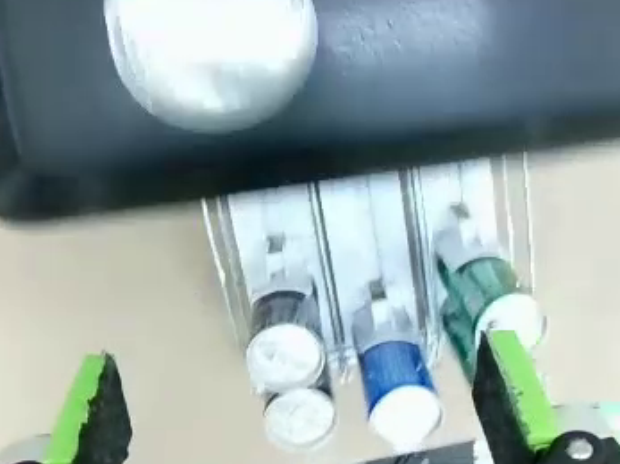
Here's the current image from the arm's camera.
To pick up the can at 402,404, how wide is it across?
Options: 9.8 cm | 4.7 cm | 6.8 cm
4.7 cm
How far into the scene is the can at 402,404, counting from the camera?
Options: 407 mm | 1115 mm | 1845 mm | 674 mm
407 mm
